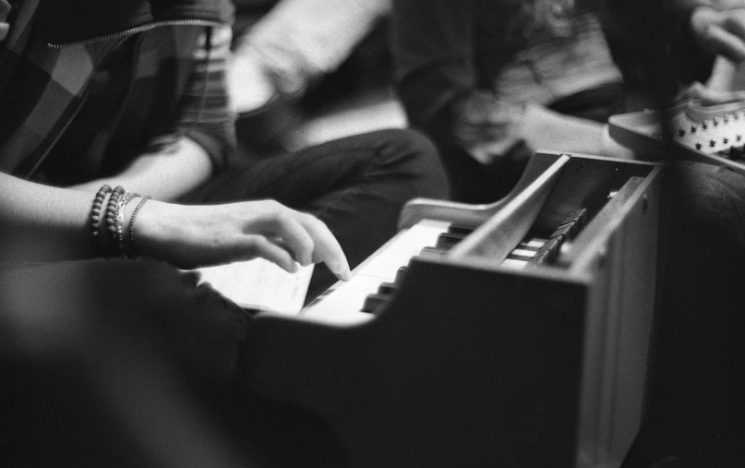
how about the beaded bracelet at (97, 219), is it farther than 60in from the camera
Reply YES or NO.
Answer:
NO.
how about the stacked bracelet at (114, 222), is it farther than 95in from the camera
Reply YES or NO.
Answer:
NO.
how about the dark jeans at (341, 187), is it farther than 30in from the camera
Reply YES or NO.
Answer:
YES.
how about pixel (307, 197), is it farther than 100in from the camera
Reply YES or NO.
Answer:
NO.
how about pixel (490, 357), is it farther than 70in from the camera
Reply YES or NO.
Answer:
NO.
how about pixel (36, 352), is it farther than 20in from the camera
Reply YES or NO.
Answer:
YES.
